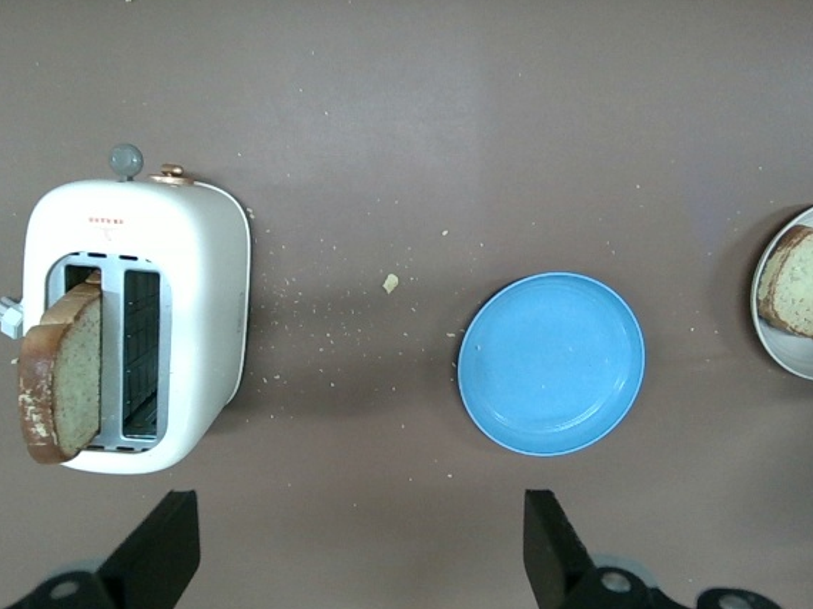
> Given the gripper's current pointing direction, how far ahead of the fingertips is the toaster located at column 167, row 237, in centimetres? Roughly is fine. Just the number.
23
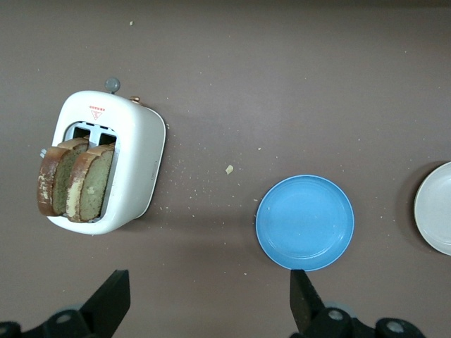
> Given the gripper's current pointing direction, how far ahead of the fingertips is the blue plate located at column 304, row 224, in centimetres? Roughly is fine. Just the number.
40
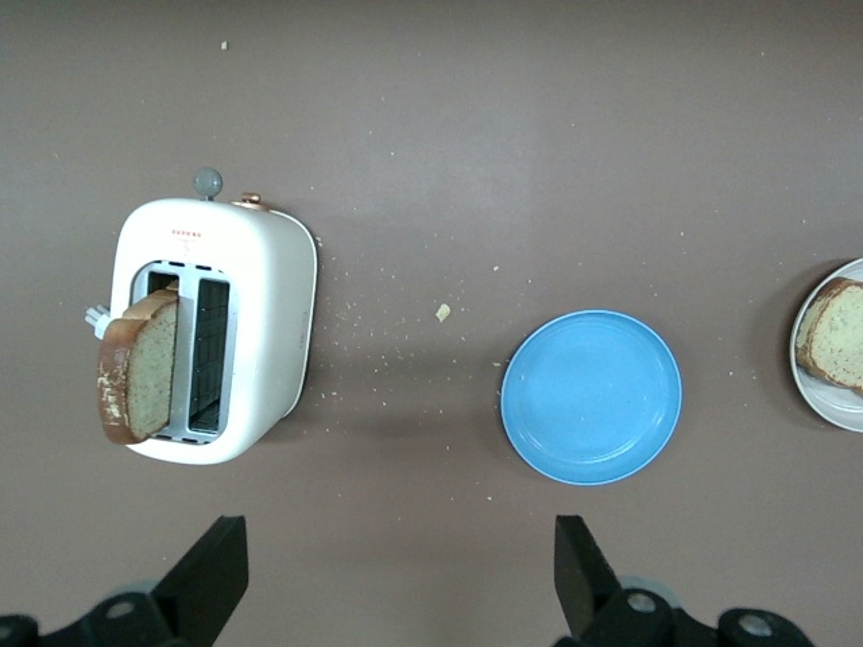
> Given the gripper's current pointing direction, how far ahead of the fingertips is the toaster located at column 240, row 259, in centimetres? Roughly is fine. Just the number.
26
